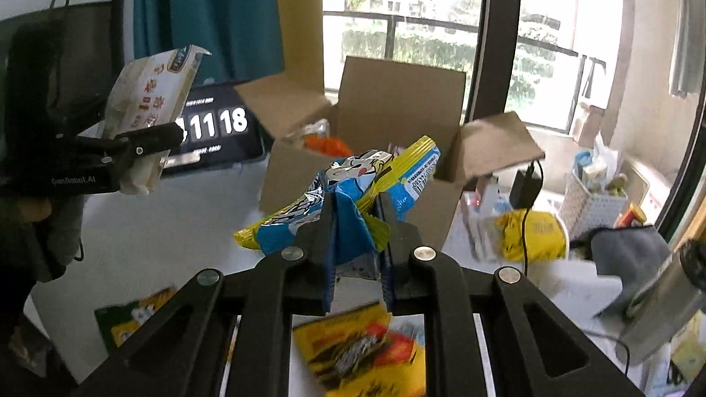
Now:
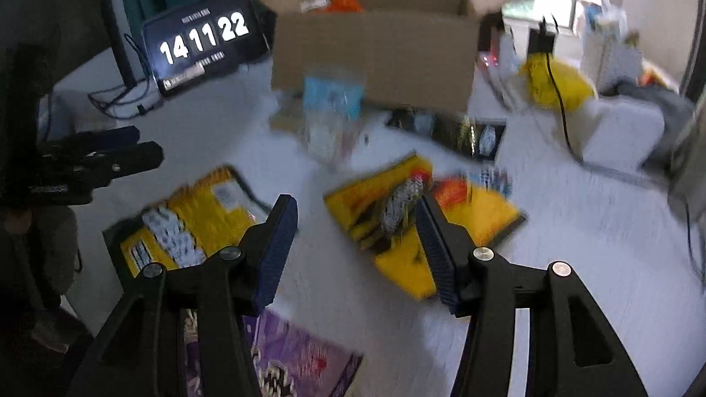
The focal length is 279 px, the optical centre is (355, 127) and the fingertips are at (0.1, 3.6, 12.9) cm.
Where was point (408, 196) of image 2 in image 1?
[361, 348]
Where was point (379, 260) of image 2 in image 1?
[329, 394]
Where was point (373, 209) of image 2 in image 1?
[332, 352]
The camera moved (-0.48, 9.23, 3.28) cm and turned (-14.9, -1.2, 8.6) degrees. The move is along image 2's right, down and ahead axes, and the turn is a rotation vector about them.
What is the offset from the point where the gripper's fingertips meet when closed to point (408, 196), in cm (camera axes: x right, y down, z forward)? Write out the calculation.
In image 1: (361, 348)
Lens distortion: too large to triangulate
Depth by eye ≈ 21.1 cm
Right of the camera ≈ 4.1 cm
Down from the camera ≈ 5.4 cm
Offset = (right, down, depth) − fingertips = (4.1, 5.4, 21.1) − (0.1, 3.6, 12.9) = (4.0, 1.8, 8.2) cm
Is that point where the fingertips would close? no
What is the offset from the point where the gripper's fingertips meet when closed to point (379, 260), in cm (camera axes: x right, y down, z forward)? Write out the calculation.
In image 1: (329, 394)
Lens distortion: too large to triangulate
Depth by eye ≈ 18.4 cm
Right of the camera ≈ 1.7 cm
Down from the camera ≈ 9.6 cm
Offset = (right, down, depth) − fingertips = (1.7, 9.6, 18.4) − (0.1, 3.6, 12.9) = (1.6, 6.0, 5.5) cm
Is that point where the fingertips would close? no
